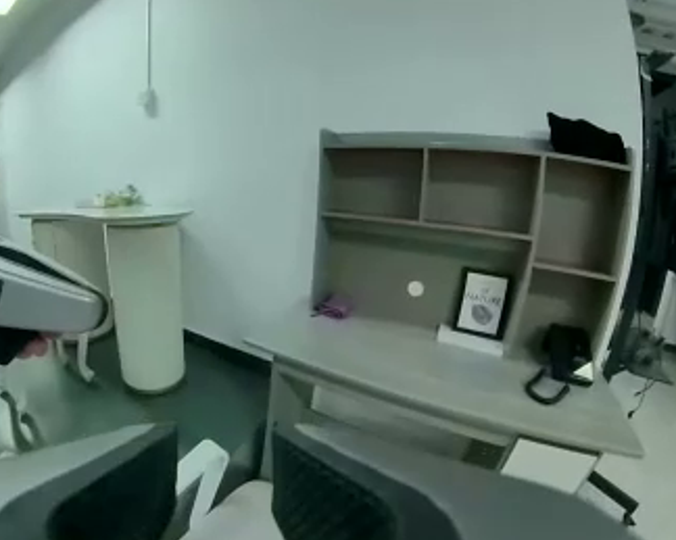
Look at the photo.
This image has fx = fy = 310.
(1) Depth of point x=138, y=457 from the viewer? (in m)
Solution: Its depth is about 0.065 m.
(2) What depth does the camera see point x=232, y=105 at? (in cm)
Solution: Close to 117.3 cm.
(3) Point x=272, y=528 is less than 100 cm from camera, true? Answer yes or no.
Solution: Yes.
